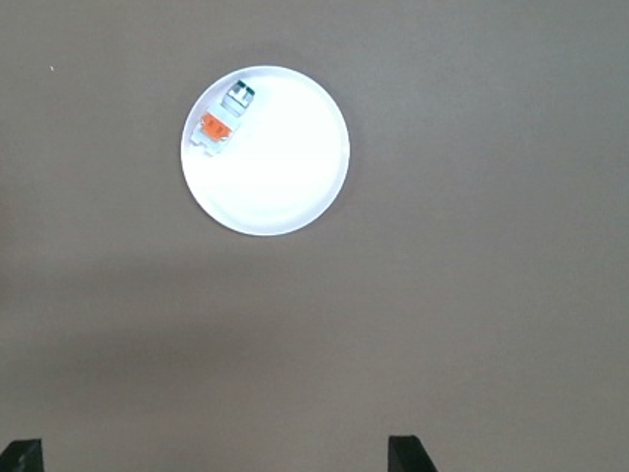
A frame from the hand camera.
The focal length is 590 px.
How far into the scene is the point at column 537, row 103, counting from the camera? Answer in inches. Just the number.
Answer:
26.3
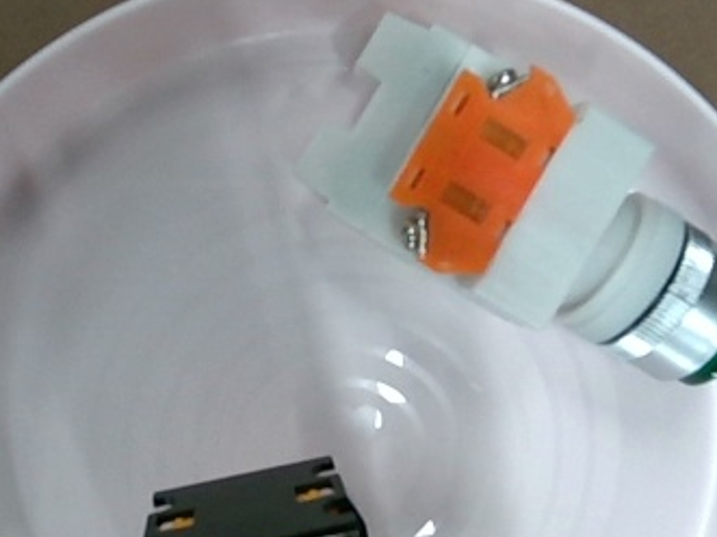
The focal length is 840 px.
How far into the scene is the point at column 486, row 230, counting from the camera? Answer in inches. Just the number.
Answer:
5.4
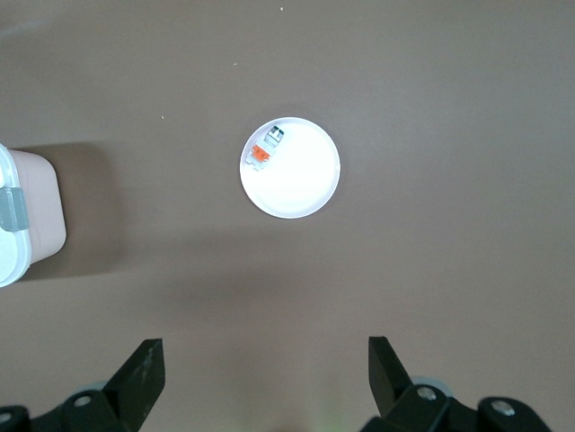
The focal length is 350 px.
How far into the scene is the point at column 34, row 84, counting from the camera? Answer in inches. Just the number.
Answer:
25.6
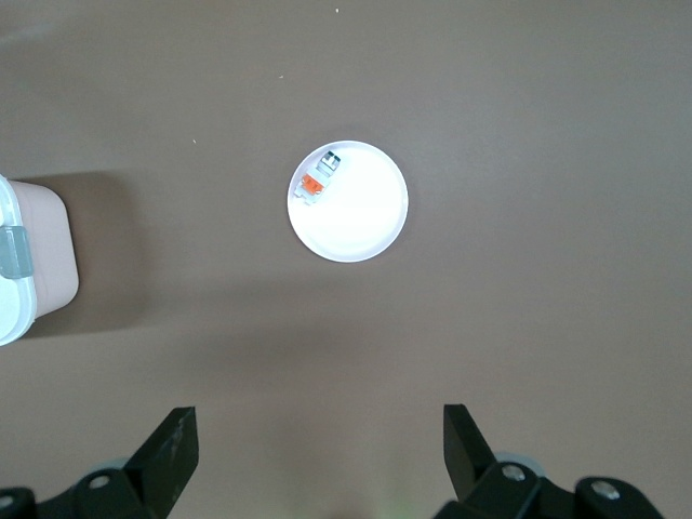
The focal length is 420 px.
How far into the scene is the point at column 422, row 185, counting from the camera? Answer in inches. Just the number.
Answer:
25.7
